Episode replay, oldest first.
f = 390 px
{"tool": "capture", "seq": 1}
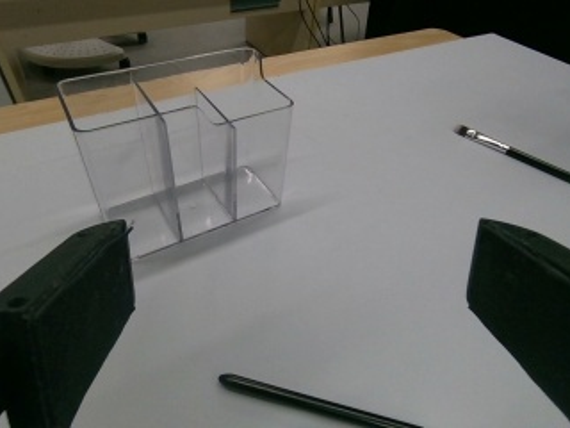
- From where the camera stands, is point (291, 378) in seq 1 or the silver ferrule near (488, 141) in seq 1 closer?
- Point (291, 378) in seq 1
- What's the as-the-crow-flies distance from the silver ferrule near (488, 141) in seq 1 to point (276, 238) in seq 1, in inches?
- About 9.9 inches
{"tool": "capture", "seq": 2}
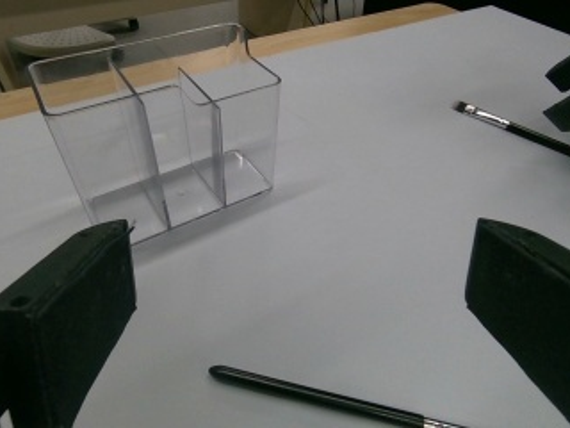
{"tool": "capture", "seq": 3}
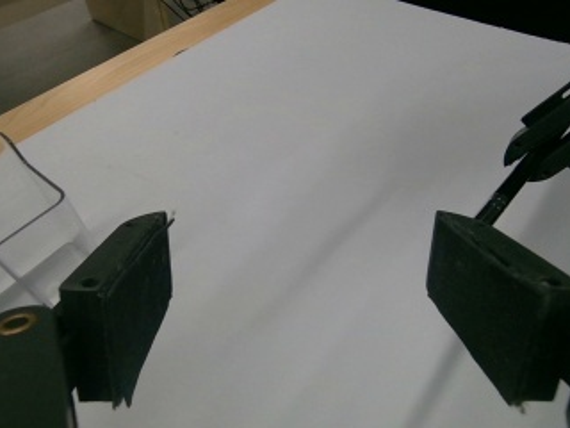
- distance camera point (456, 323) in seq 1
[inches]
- About 9.4 inches
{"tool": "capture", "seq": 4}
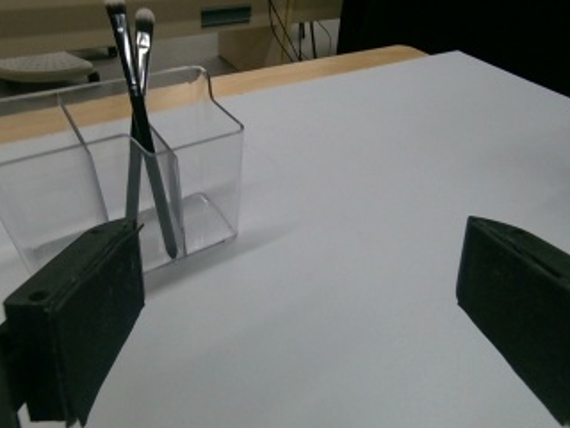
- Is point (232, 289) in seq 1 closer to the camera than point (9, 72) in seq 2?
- Yes
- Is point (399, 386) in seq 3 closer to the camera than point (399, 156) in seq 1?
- Yes
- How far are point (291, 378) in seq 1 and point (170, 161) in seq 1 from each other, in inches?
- About 5.3 inches
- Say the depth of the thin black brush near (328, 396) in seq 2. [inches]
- About 7.2 inches
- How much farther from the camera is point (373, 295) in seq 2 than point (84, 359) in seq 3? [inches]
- 6.4 inches
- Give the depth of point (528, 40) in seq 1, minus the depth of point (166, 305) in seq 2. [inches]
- 41.9 inches
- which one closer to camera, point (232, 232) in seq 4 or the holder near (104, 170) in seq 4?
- The holder near (104, 170) in seq 4
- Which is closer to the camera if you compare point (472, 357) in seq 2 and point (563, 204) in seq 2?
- Point (472, 357) in seq 2
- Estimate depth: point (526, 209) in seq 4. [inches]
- About 13.1 inches
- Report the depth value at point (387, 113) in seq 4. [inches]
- About 17.4 inches
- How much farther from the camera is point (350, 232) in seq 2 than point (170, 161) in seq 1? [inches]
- 1.9 inches
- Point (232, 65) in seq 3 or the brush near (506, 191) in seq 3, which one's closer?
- The brush near (506, 191) in seq 3
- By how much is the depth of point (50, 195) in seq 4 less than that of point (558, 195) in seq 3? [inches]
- 5.5 inches
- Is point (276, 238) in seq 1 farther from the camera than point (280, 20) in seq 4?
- No
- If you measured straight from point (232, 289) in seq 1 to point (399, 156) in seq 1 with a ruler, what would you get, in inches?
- About 8.3 inches
